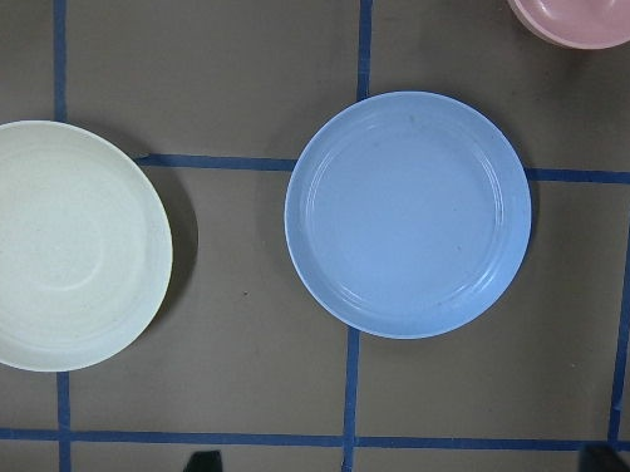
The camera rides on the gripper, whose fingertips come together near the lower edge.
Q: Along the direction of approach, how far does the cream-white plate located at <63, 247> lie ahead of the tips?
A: 32.9 cm in the pointing direction.
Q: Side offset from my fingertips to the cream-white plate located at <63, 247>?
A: Close to 25.6 cm left.
